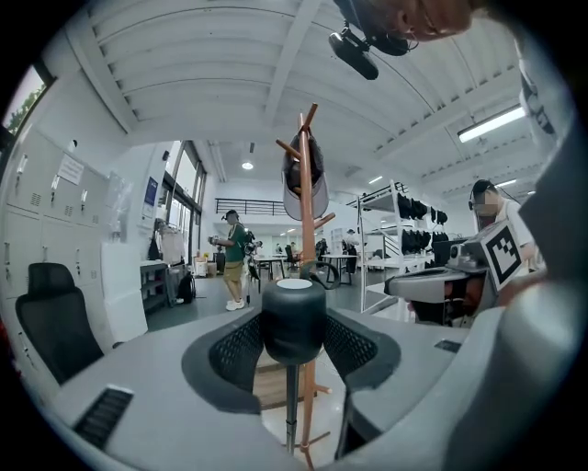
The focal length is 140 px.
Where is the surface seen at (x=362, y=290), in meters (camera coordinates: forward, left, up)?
(1.795, -0.974, -0.782)

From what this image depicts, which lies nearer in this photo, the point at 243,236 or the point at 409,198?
the point at 409,198

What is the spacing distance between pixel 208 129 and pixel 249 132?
526mm

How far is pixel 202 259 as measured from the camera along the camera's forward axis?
422.3cm

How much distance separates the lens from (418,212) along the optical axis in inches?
55.83

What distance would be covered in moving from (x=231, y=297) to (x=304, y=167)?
2832 millimetres

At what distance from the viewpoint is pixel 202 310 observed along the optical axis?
5.920 ft

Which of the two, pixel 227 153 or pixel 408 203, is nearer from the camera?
pixel 408 203

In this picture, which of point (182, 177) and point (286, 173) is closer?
point (286, 173)

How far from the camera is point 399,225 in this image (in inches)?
52.25

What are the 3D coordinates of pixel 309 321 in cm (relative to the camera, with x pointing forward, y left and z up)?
(7.5, -0.9, -5.1)

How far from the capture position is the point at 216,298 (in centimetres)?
235.3

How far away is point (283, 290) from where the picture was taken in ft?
0.26

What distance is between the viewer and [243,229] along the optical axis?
203.4cm

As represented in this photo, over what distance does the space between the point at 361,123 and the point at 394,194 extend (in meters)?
1.11

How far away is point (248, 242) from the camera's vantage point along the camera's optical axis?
2.08 metres

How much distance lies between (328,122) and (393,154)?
53.30 inches
